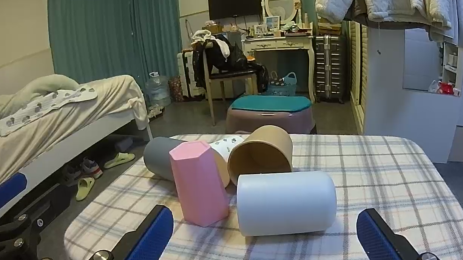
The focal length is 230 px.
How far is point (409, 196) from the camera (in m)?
0.283
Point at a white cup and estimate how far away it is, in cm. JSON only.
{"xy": [284, 202], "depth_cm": 22.7}
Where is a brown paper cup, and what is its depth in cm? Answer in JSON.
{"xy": [262, 153], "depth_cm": 37.4}
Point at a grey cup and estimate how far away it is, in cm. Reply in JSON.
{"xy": [158, 159], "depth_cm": 34.7}
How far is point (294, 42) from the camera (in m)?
2.215
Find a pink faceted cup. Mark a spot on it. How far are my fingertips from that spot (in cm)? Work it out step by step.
Where the fingertips would meet: at (267, 206), depth ≈ 12.9 cm
Pink faceted cup: at (200, 184), depth ≈ 25.9 cm
Forward = object depth − fingertip depth = 25.9 − 12.9 = 13.0 cm
Right of the fingertips ≈ -7.7 cm
Down from the fingertips ≈ 1.1 cm
Total distance = √(forward² + right² + down²) = √(13.0² + (-7.7)² + 1.1²) = 15.1 cm
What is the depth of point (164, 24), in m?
2.981
